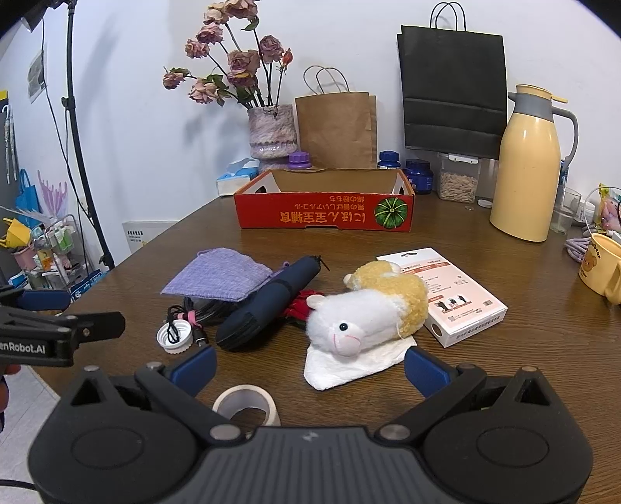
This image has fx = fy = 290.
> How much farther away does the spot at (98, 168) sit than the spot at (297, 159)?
~35.9 centimetres
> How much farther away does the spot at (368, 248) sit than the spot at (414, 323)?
~20.1 centimetres
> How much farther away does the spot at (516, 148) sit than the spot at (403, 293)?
~15.0 centimetres
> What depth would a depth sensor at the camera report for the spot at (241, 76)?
~52.8 centimetres
